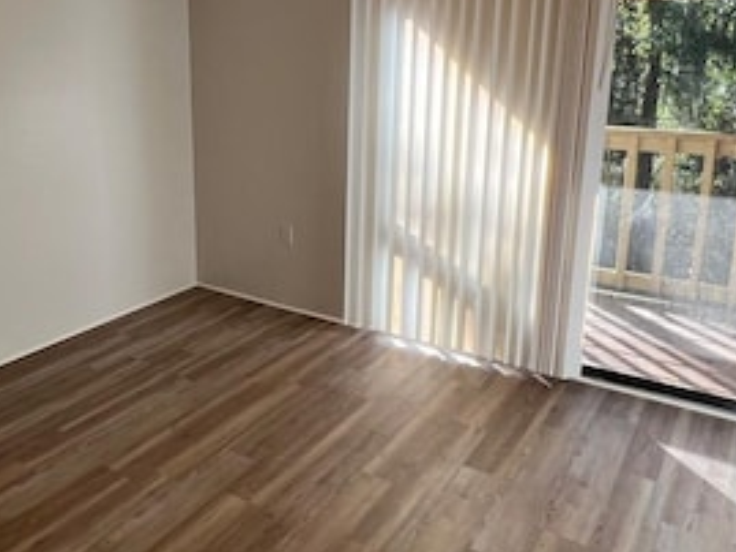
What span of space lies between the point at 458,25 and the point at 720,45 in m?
1.00

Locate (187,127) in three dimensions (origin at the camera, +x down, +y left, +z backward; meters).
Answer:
(-0.93, 1.15, -4.24)

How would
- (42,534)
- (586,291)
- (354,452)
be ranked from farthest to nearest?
1. (586,291)
2. (354,452)
3. (42,534)

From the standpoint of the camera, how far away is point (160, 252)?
425 centimetres

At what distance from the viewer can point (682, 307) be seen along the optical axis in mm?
3708

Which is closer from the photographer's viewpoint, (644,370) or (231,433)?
(231,433)

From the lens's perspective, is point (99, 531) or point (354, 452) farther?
point (354, 452)

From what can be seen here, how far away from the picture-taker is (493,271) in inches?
142

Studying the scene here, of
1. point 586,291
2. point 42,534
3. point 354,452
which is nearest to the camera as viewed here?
point 42,534

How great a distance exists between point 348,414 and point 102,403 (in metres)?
1.08

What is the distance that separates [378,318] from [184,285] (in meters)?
1.34

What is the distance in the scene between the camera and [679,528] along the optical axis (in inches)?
105

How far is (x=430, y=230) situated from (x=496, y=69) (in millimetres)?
835

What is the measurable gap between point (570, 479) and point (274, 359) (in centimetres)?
141

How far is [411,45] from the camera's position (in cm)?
350

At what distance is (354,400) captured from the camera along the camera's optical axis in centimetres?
325

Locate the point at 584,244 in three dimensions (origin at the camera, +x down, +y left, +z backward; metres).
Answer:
(-0.15, -0.86, -3.38)

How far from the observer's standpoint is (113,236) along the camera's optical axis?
3878 millimetres

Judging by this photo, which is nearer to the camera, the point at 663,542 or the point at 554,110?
the point at 663,542

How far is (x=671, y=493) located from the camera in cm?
285

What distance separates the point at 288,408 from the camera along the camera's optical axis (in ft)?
10.3

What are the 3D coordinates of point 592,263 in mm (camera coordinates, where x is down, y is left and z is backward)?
(-74, -910, -3443)

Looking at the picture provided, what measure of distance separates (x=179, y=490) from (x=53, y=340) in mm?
1546
